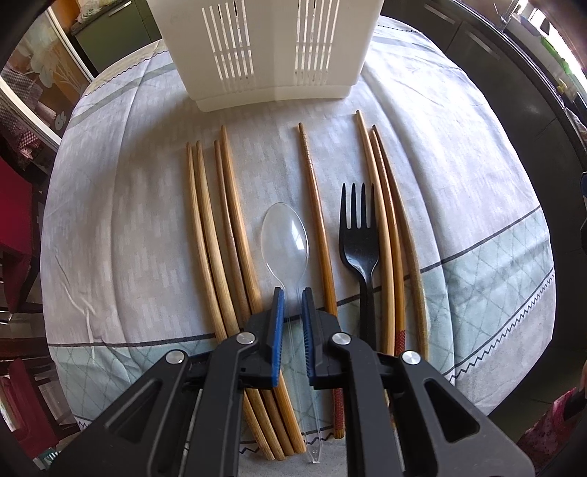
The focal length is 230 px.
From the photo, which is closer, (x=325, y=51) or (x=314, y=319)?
(x=314, y=319)

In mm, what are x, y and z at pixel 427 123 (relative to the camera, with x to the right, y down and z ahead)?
(127, -109, 162)

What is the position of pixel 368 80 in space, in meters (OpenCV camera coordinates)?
(0.075, -0.157, 0.171)

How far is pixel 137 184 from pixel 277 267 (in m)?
0.129

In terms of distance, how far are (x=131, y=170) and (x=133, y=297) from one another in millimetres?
103

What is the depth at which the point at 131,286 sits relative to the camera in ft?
0.416

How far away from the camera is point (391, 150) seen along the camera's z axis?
0.153 m

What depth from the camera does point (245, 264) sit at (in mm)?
129

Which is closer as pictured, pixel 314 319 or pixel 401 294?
pixel 314 319

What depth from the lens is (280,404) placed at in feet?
0.366

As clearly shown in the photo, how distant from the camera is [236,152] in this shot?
0.149m

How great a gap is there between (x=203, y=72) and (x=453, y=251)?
0.220m

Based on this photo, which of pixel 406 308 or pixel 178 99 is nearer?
pixel 406 308

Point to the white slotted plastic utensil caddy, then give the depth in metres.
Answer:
[271, 51], 0.108 metres

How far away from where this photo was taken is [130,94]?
0.559 ft

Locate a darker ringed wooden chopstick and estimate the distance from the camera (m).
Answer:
(317, 219), 0.136 m

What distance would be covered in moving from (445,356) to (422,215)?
10.6 centimetres

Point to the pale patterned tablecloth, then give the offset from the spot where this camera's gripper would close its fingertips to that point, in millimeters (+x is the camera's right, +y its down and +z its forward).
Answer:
(477,205), offset (162, -65, 15)

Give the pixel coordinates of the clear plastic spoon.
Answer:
(284, 235)

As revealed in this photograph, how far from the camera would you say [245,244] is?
0.435 feet

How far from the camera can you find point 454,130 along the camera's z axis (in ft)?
0.535

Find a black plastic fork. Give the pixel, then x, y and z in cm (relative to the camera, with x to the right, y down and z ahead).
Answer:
(358, 241), at (4.1, 0.1, 13.5)
